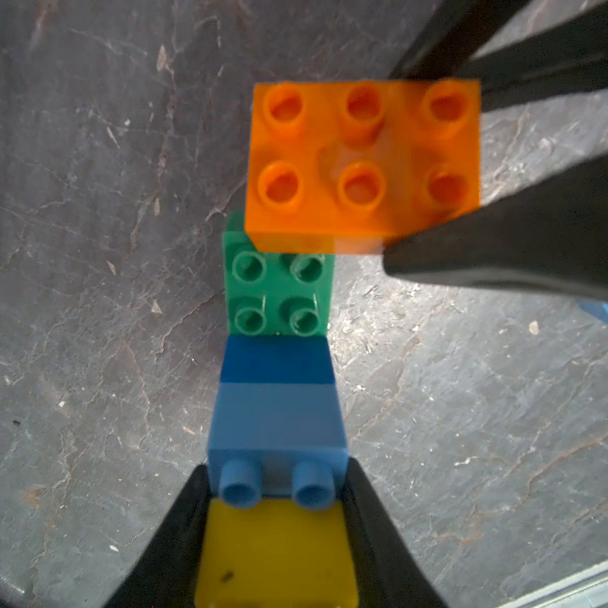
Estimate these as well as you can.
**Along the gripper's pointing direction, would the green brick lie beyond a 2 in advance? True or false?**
false

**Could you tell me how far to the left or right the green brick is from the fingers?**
right 0.1 in

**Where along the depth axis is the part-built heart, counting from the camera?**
3.2 in

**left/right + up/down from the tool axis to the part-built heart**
right 0.0 in, then up 1.1 in

